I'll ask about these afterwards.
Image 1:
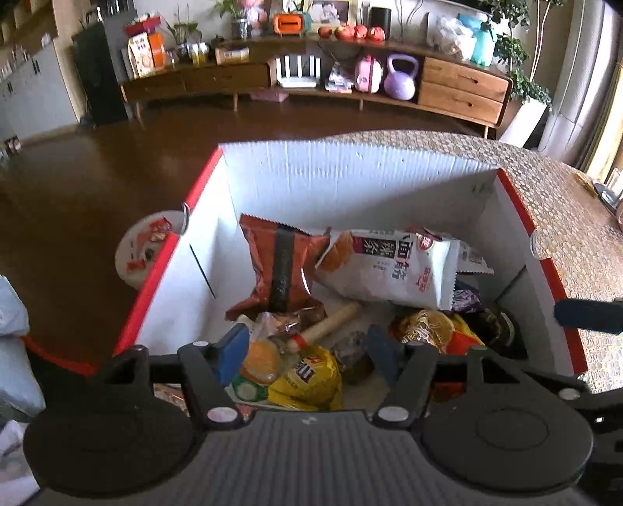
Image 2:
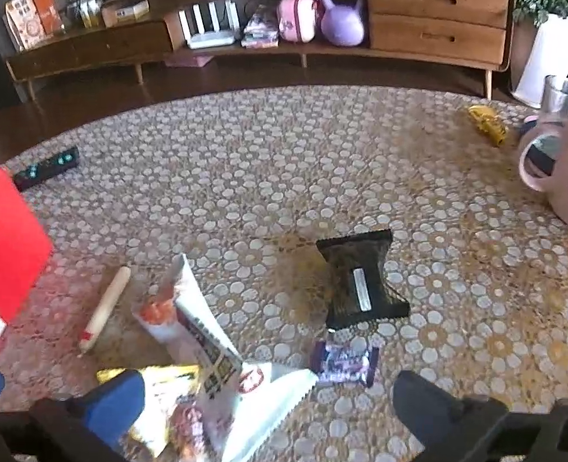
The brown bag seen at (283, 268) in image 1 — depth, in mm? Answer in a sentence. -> The camera sees the brown bag seen at (283, 268) in image 1 at a depth of 217 millimeters.
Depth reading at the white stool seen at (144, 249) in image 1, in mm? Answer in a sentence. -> The white stool seen at (144, 249) in image 1 appears at a camera distance of 704 millimeters.
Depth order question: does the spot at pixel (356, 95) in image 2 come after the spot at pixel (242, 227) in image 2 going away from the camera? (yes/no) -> Yes
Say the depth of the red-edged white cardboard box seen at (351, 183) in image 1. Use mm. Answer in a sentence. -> The depth of the red-edged white cardboard box seen at (351, 183) in image 1 is 270 millimeters.
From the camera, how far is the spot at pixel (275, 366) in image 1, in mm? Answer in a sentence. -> The range from the camera to the spot at pixel (275, 366) in image 1 is 196 millimeters.
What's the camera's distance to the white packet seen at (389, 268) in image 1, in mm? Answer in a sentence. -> The distance between the lens and the white packet seen at (389, 268) in image 1 is 221 millimeters.
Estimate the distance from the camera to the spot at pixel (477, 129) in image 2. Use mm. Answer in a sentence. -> The estimated depth of the spot at pixel (477, 129) in image 2 from the camera is 432 millimeters.
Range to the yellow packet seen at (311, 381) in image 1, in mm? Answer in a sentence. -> Measured from the camera, the yellow packet seen at (311, 381) in image 1 is 181 millimeters away.
